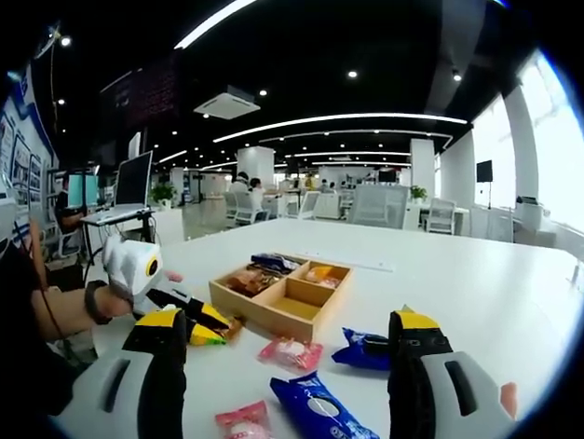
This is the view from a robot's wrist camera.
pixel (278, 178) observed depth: 542.4 cm
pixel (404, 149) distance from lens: 521.1 cm
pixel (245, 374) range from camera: 17.3 cm
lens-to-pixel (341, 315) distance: 29.6 cm
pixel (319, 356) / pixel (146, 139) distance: 107.0 cm
